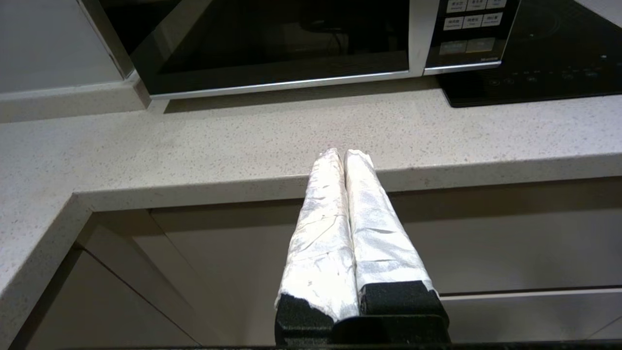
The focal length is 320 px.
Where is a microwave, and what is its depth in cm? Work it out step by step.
Pixel: (212, 47)
Endpoints: (125, 49), (504, 49)
Span in pixels = 504 − 125 = 379 px
Real span ≈ 49.0 cm
Depth = focal length × real span / span in pixels = 320 × 49.0 / 379 = 41.4 cm
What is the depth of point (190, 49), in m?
0.415
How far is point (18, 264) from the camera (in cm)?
32.6
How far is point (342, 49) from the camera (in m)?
0.404
